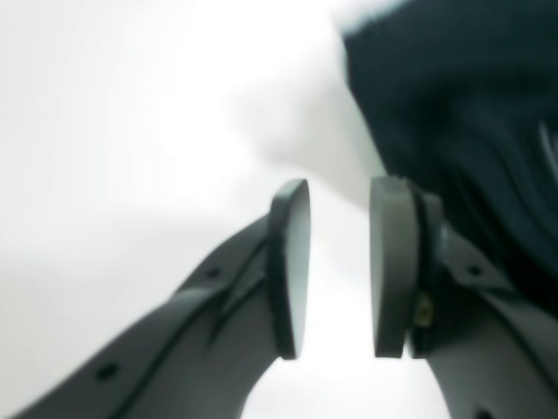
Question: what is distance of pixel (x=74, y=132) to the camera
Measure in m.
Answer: 0.253 m

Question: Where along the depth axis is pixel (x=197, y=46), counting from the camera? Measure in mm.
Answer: 238 mm

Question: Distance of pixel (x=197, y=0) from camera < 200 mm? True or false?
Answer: false

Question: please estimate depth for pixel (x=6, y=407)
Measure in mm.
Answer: 254 mm

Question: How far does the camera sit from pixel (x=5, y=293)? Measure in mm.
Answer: 259 mm

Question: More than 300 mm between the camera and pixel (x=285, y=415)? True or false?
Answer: false

